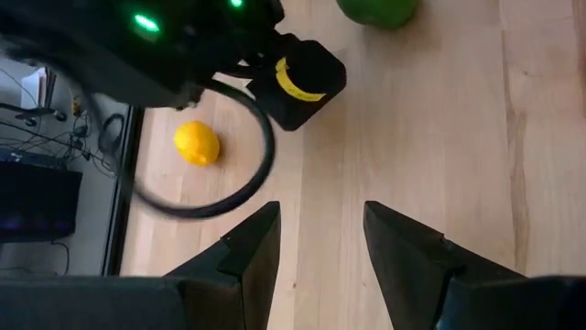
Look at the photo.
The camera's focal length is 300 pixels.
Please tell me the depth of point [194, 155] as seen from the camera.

35.7 centimetres

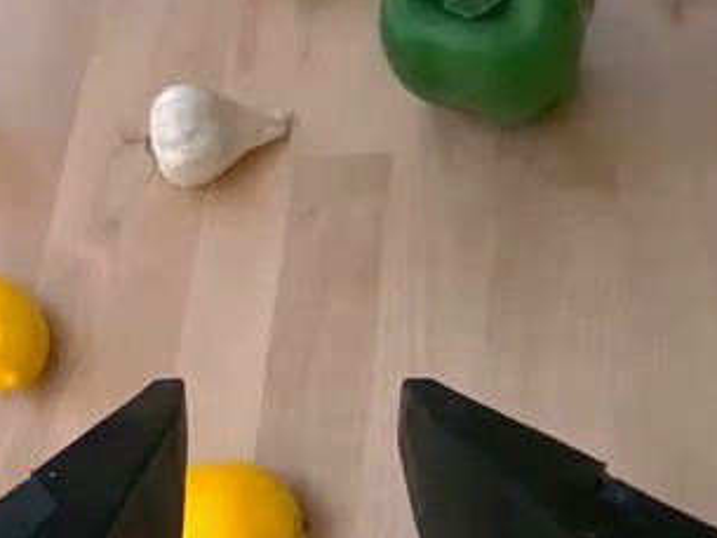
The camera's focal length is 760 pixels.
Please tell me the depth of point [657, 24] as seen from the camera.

35.0 centimetres

